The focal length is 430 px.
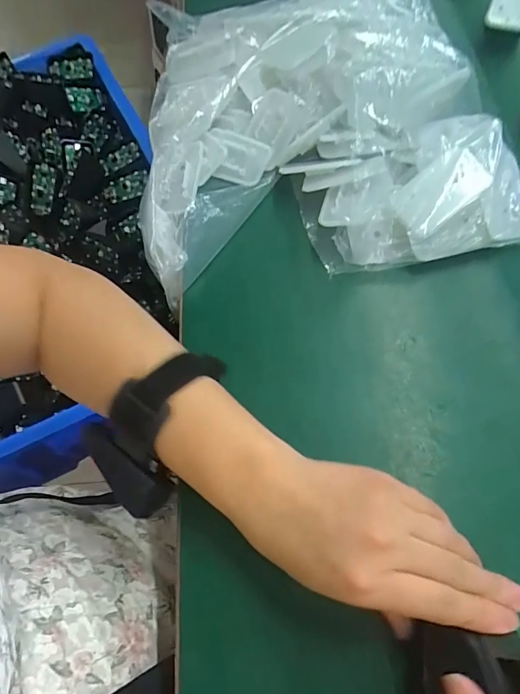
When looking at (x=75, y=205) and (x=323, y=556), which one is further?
(x=75, y=205)

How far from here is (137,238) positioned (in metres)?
0.551

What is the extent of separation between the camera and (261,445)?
0.239 metres

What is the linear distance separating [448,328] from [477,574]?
0.550ft

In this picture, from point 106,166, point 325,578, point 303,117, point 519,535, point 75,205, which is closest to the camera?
point 325,578

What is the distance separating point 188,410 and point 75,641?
0.170 metres

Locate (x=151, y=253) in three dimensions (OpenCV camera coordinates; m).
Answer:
(-0.088, -0.074, 0.353)

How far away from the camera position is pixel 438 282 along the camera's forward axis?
1.084 ft

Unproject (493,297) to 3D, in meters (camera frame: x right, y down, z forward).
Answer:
(0.168, -0.034, 0.322)

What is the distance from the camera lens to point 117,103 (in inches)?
25.79

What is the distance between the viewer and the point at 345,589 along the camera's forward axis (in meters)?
0.192

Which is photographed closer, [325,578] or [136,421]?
[325,578]

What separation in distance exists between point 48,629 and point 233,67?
47.1 cm

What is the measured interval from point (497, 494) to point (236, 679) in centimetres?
19.3

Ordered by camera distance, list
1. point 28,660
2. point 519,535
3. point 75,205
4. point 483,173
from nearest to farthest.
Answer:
point 28,660 → point 519,535 → point 483,173 → point 75,205

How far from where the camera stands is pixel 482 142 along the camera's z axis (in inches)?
12.91

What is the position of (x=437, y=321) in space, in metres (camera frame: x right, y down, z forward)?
(0.128, -0.017, 0.320)

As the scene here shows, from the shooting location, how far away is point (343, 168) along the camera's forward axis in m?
0.365

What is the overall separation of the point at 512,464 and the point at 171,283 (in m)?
0.279

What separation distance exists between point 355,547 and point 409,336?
0.556ft

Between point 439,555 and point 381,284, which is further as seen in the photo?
point 381,284

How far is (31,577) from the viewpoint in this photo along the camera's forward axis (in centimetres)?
27.9

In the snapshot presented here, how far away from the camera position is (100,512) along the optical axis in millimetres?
386
